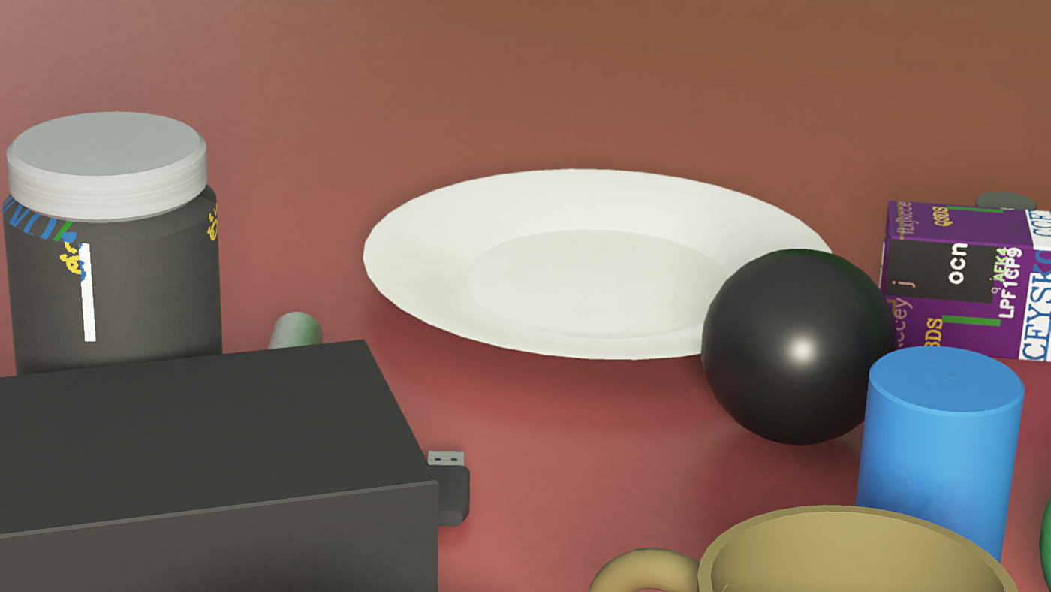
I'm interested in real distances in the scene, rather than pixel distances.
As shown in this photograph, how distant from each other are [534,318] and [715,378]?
113 mm

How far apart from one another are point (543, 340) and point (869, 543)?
10.31 inches

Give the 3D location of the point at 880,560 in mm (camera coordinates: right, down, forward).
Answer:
(86, 64, 501)

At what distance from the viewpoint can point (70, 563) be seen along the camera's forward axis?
1.785 feet

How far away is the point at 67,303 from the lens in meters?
0.631

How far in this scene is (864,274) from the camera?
691 mm

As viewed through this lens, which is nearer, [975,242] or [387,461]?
[387,461]

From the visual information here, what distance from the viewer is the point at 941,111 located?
102.1 cm

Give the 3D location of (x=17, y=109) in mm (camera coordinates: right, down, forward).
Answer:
(-242, -89, 991)

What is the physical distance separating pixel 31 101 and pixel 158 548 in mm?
500

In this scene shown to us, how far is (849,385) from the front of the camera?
0.672 metres

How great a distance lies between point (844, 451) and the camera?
2.305 ft

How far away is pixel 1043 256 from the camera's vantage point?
752mm

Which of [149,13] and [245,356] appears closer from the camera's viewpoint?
[245,356]

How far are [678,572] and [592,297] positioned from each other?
31.6cm

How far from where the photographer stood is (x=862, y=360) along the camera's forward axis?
672 mm

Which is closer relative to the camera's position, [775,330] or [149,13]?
[775,330]
